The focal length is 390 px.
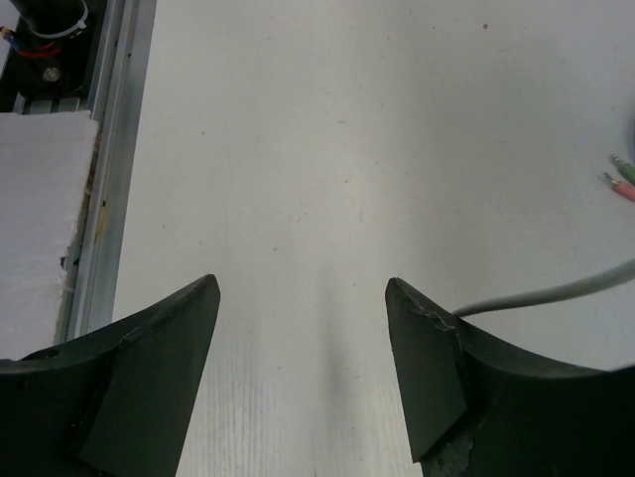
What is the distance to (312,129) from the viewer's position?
37.7 cm

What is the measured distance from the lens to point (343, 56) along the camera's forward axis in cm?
41.4

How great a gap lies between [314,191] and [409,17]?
24.7cm

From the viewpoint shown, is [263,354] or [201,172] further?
[201,172]

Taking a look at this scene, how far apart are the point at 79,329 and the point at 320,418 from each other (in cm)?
20.8

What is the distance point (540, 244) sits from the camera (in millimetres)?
320

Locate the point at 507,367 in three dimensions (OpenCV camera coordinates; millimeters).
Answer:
(33, 22, 68)

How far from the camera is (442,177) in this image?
0.350 meters

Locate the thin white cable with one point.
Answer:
(556, 292)

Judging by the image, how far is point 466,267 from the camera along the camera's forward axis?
1.035 ft

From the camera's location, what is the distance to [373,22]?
43.2cm

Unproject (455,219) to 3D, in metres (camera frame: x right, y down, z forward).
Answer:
(0.119, -0.022, 0.333)

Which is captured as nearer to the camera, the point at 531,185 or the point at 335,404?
the point at 335,404

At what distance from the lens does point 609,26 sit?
41.3 cm

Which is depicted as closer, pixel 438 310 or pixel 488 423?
pixel 488 423

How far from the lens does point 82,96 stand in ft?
1.354

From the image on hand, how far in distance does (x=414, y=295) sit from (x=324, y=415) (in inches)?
7.40

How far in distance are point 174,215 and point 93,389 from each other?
0.297 m
